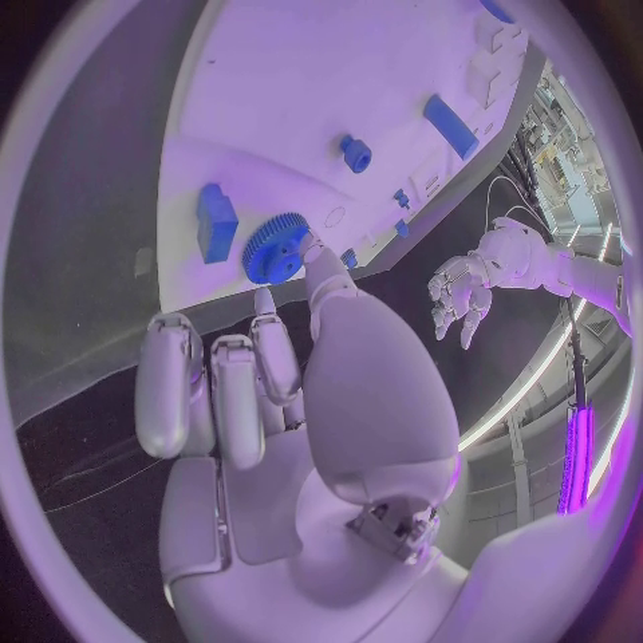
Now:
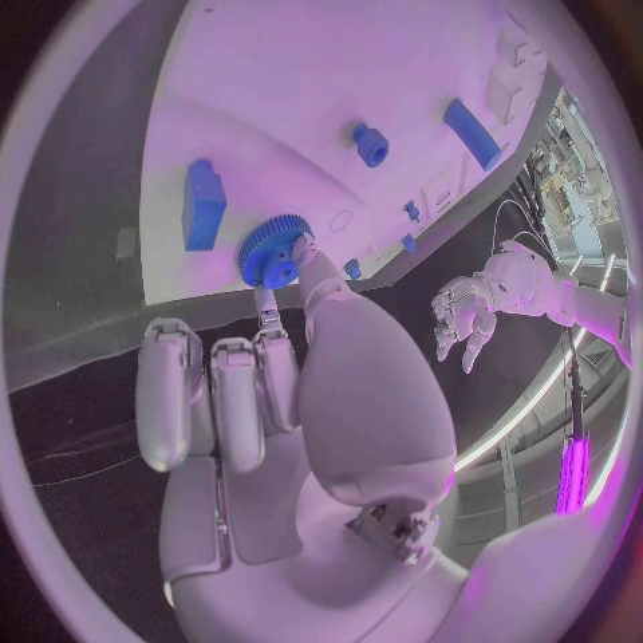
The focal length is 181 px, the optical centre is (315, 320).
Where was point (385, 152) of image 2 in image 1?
[368, 159]
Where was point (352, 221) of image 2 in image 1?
[345, 216]
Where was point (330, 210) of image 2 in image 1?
[324, 210]
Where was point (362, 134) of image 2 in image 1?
[348, 145]
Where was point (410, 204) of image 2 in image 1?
[399, 192]
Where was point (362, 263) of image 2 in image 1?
[358, 252]
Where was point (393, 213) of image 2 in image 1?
[383, 203]
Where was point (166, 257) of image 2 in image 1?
[181, 269]
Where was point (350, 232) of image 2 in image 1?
[344, 226]
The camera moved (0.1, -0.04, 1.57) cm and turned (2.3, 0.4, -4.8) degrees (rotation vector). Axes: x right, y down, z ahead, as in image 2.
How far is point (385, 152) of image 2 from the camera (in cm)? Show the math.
Same point in image 1: (368, 159)
Lens distortion: too large to triangulate
Estimated depth: about 6.5 cm
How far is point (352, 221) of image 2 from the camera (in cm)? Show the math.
Same point in image 1: (345, 216)
Lens distortion: too large to triangulate
Estimated depth: about 16.3 cm
